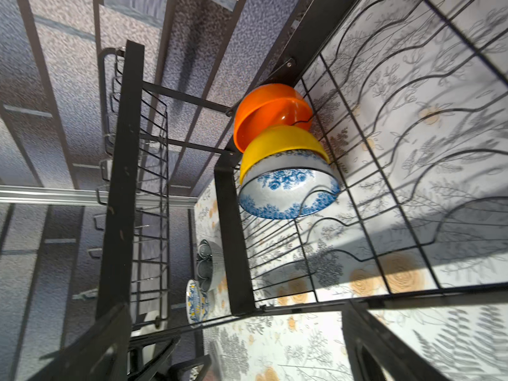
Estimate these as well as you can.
Determine the left-right offset of the blue-flowered bowl near (283, 181) from the fingertips. right by 6.8 centimetres
In tool terms, how much left/right and up/down until the tool tip points at the yellow bowl near (281, 138)? right by 4.9 centimetres / up by 3.3 centimetres
Would the gripper have to move left or right to meet the orange bowl near (268, 114)? right
Homework: in the wrist camera image, how far above or below the gripper axis is the orange bowl near (268, 114)? up by 4.2 centimetres
